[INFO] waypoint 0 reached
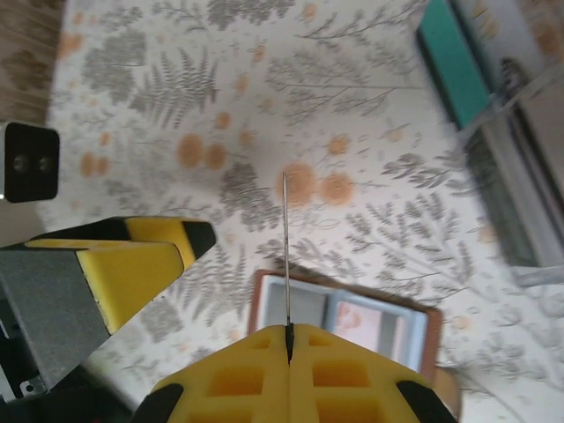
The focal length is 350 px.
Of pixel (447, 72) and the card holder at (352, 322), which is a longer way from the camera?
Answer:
the card holder at (352, 322)
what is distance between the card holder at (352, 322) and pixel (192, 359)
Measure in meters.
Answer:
0.206 m
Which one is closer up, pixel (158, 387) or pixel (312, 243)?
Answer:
pixel (158, 387)
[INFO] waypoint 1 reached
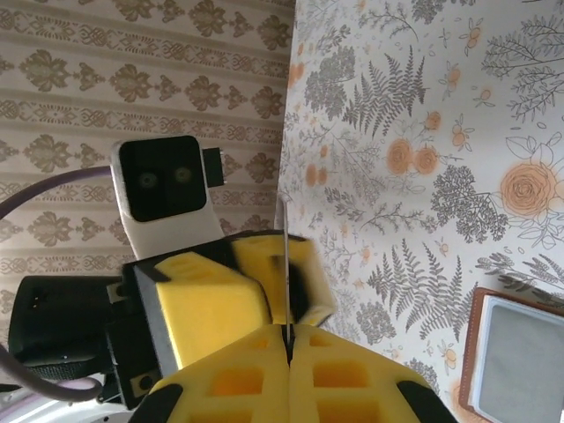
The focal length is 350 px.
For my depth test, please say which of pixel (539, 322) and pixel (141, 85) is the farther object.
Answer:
pixel (141, 85)
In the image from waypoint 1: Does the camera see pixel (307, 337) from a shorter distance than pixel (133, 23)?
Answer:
yes
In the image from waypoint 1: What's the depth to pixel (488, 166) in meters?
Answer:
0.287 m
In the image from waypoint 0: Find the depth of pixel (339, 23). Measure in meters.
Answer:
0.304 m
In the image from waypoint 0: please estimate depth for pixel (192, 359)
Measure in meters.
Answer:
0.382 m
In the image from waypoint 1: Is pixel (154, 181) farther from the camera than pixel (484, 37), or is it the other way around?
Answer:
pixel (484, 37)
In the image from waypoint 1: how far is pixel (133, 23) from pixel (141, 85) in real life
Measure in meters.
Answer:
0.108 m
